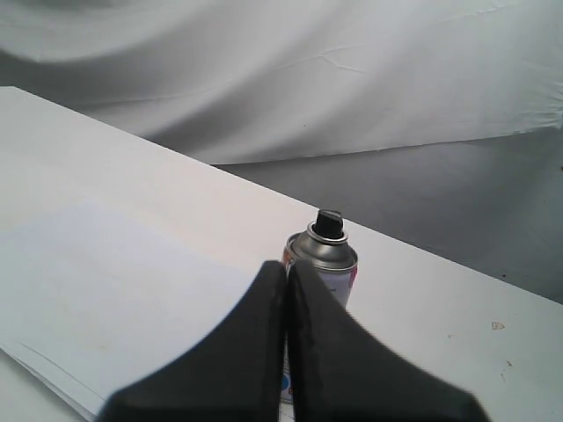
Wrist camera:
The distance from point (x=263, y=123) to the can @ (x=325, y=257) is 29.2 in.
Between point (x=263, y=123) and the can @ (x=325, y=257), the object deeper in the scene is point (x=263, y=123).
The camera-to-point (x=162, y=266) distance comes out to 20.1 in.
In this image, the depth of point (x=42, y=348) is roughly 14.5 in.
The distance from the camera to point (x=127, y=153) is 32.4 in.
